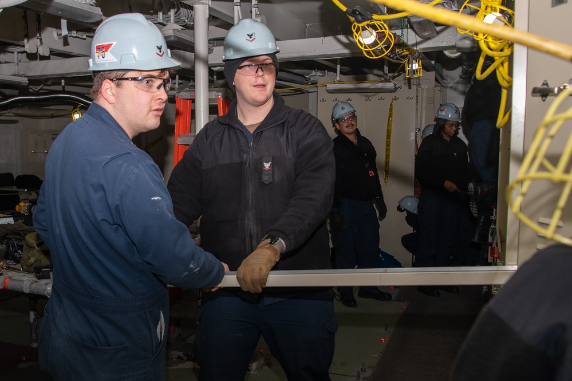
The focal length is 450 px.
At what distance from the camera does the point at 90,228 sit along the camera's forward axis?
1.33m

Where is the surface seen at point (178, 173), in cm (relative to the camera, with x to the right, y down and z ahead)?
(-49, -8, 206)

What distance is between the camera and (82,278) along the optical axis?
1387 millimetres

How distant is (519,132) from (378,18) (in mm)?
1014

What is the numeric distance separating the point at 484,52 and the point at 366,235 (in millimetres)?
3250

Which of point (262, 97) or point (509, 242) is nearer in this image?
point (509, 242)

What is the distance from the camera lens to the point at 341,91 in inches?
221

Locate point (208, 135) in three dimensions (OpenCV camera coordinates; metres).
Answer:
(-0.35, -0.25, 2.06)

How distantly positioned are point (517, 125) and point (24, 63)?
468 cm

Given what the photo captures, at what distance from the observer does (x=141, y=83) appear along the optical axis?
1.47 m

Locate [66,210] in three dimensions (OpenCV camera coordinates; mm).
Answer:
(-647, 59, 1340)

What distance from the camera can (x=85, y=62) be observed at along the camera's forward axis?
4.02 m

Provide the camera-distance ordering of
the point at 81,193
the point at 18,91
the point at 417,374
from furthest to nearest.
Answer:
the point at 18,91, the point at 417,374, the point at 81,193

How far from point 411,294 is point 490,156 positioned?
1706mm

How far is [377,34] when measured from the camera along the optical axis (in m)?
2.72

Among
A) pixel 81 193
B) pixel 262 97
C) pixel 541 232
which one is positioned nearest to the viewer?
pixel 541 232

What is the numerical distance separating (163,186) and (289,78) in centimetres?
525

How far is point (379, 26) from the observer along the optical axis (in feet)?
8.64

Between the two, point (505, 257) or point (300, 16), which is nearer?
point (505, 257)

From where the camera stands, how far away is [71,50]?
4.04m

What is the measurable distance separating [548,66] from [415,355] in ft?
9.19

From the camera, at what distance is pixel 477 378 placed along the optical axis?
2.33 feet

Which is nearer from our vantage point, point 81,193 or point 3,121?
point 81,193
